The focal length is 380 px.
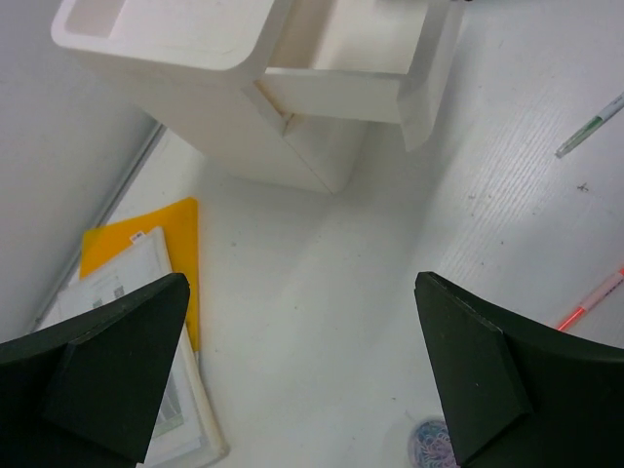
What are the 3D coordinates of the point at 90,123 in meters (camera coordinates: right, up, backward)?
(-0.360, 0.186, -0.605)

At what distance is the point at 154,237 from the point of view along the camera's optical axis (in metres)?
0.56

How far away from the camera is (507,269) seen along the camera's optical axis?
1.312 feet

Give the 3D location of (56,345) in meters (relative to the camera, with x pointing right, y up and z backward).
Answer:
(-0.055, -0.023, -0.080)

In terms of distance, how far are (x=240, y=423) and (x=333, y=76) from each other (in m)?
0.40

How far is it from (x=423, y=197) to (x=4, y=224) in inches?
24.22

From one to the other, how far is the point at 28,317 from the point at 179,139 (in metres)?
0.41

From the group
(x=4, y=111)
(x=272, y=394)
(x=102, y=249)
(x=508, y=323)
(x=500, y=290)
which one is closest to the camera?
(x=508, y=323)

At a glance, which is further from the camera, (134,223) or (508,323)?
(134,223)

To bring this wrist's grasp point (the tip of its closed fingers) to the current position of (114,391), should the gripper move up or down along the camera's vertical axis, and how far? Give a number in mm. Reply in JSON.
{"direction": "down", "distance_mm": 23}

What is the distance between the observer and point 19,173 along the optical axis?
55.9 centimetres

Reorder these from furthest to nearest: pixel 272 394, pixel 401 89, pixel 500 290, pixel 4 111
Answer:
1. pixel 4 111
2. pixel 272 394
3. pixel 500 290
4. pixel 401 89

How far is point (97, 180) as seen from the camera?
0.66 meters

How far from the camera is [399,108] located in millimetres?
259

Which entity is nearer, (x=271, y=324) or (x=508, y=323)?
(x=508, y=323)

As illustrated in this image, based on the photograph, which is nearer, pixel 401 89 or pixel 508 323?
pixel 508 323

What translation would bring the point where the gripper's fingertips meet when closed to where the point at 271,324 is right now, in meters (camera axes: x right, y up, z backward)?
(-0.048, -0.090, -0.329)

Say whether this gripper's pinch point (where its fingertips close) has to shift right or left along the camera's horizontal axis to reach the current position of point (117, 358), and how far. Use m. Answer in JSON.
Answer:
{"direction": "left", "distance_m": 0.046}

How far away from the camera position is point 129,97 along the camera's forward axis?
1.243 ft

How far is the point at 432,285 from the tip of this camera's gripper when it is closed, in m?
0.05

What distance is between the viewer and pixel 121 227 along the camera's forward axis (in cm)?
61.0

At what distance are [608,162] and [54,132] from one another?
72.7 centimetres

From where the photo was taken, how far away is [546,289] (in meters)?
0.38

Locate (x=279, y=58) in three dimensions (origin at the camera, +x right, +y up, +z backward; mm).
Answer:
(-35, 178, -374)

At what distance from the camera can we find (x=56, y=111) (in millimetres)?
560

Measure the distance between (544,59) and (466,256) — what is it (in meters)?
0.26

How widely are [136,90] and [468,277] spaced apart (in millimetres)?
386
